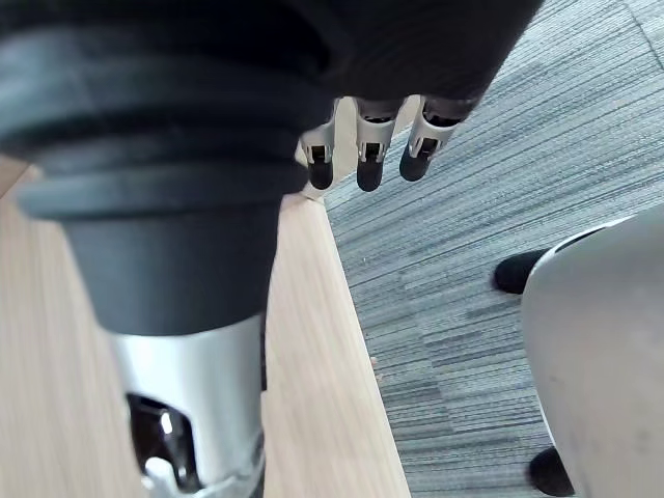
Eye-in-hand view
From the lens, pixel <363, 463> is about 57.3 centimeters away.
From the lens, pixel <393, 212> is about 64.8 centimeters away.
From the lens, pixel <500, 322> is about 54.2 centimeters away.
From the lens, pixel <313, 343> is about 64.0 centimeters away.
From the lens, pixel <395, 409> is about 61.9 centimeters away.
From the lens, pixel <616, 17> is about 48.6 centimeters away.
